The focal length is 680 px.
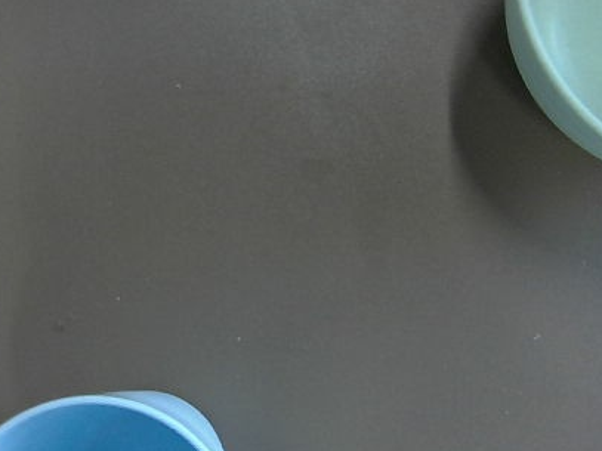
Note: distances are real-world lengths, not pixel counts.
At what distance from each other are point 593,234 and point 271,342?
128 millimetres

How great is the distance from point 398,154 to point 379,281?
49 millimetres

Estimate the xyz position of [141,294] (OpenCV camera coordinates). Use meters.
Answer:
(-0.060, 0.026, 0.253)

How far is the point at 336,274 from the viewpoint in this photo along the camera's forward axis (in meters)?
0.258

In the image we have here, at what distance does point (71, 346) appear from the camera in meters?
0.250

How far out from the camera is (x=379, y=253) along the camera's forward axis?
0.852ft

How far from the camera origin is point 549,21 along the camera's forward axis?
263 mm

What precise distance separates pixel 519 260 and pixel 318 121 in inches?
3.63

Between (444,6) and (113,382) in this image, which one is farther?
(444,6)

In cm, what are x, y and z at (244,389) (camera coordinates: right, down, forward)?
(-2.1, 6.0, 25.1)

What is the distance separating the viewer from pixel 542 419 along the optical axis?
25.6 centimetres

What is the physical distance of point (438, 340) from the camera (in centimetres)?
25.7

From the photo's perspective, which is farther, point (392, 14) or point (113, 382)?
point (392, 14)

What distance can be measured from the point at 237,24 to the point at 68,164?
3.36 inches

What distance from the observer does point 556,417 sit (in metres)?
0.256

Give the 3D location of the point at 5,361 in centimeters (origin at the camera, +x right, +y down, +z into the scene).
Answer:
(-10.9, 5.0, 24.8)

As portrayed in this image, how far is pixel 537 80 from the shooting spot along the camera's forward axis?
0.221 meters

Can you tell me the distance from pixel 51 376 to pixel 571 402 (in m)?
0.191

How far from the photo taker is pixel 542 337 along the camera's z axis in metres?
0.259

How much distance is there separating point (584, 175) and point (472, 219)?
1.84 inches
